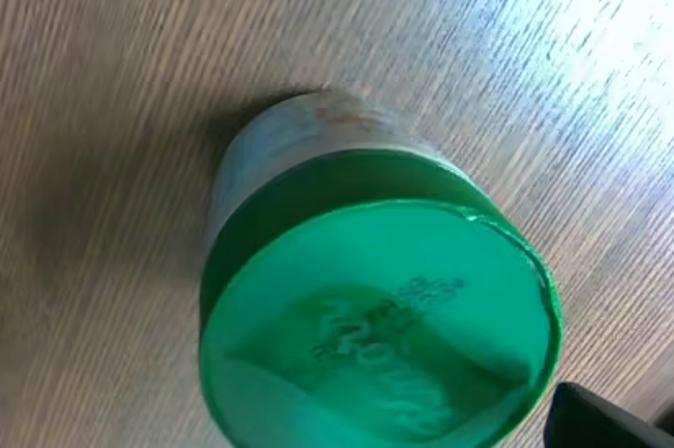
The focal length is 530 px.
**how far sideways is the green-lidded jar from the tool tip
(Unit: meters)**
0.018 to the right

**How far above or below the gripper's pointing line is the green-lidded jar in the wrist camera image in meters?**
0.020 up

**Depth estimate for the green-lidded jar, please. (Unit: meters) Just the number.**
0.090

